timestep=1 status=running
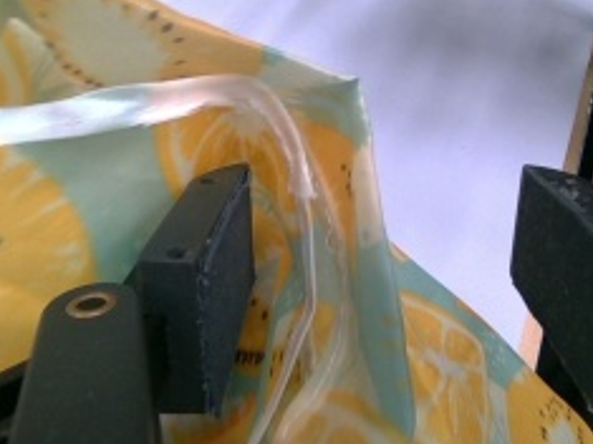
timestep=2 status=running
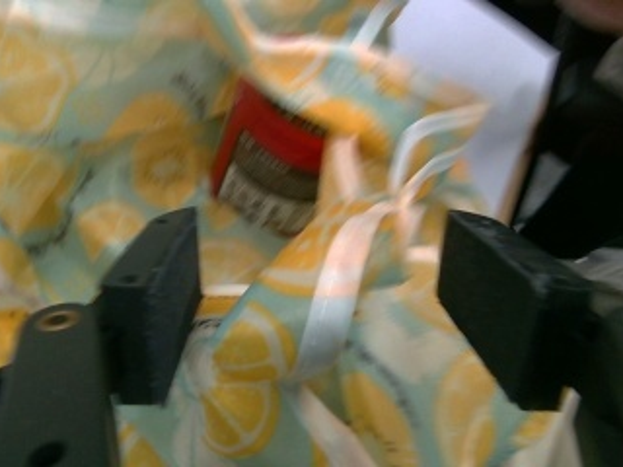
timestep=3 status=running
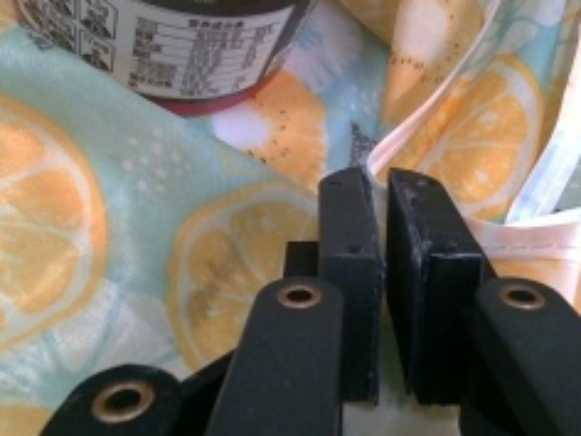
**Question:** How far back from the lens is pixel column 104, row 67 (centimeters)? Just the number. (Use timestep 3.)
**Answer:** 10.5

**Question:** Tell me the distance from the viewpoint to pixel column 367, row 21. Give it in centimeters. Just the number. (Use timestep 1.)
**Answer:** 26.8

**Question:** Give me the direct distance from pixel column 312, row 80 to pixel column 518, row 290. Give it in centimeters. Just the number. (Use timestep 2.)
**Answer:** 9.8

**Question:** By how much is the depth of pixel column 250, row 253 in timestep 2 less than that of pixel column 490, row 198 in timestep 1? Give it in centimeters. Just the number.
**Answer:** 5.2

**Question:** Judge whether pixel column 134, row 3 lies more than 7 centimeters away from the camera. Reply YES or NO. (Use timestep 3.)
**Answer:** YES

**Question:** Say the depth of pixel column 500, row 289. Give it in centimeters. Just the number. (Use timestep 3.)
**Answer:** 7.2

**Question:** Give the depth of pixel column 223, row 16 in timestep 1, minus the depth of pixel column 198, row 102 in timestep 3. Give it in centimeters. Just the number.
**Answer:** 13.3

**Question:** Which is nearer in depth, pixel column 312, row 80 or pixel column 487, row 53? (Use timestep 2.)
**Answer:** pixel column 312, row 80

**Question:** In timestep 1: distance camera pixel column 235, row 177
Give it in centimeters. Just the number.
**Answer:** 10.1

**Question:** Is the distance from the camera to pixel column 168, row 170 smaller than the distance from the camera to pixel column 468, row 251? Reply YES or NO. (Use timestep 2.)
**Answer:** NO

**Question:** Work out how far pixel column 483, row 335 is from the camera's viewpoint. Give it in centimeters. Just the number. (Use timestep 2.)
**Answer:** 8.6

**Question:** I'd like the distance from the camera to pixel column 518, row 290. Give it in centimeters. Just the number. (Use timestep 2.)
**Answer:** 7.6

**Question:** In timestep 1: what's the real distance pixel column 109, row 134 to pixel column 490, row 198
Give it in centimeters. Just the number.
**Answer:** 17.8

